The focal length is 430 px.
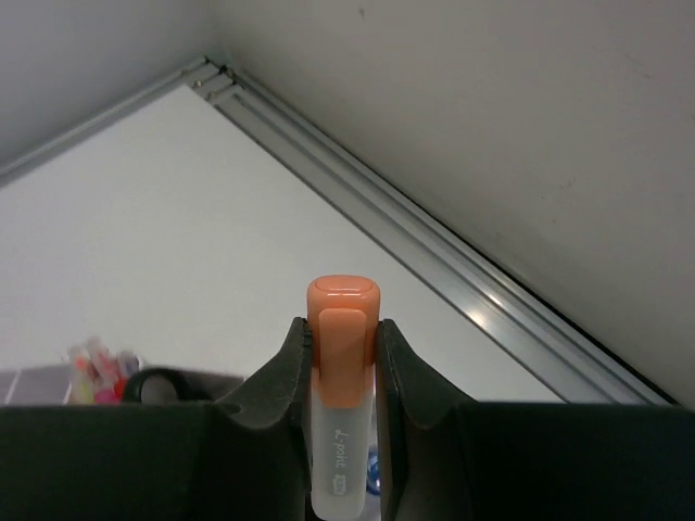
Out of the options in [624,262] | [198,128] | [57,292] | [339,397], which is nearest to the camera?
[339,397]

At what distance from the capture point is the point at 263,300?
38.1cm

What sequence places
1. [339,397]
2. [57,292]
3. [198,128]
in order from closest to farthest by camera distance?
[339,397] → [57,292] → [198,128]

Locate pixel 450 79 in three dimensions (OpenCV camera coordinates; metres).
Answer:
(0.079, -0.149, 0.344)

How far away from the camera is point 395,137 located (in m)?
0.439

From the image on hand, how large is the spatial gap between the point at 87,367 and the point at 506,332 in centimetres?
31.6

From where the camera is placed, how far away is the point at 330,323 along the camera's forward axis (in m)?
0.127

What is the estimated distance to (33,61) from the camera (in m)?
0.449

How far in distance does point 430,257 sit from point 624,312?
17.4cm

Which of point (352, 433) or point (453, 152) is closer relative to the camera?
point (352, 433)

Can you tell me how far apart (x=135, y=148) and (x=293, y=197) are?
0.190m

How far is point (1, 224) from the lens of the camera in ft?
1.365

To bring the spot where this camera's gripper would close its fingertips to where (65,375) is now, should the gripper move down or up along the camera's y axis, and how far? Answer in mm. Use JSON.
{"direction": "down", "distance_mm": 41}

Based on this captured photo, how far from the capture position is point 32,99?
468mm

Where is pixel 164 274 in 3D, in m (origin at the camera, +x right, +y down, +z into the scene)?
(-0.173, 0.010, 0.392)

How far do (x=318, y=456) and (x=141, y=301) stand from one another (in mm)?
290

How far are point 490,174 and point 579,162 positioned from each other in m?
0.082

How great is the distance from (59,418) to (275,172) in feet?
1.426

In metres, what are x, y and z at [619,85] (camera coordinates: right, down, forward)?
(0.162, -0.108, 0.257)

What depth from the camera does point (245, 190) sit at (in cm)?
43.9

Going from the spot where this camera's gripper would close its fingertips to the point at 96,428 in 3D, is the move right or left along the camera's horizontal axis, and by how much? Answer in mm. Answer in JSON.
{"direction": "left", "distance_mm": 18}

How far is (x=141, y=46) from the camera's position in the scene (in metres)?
0.514

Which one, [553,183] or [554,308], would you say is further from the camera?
[554,308]

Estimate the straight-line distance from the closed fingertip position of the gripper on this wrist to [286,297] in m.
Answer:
0.240

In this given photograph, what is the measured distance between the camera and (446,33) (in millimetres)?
319

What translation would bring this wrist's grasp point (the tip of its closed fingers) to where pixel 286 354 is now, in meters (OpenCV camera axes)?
(-0.015, 0.000, -0.040)
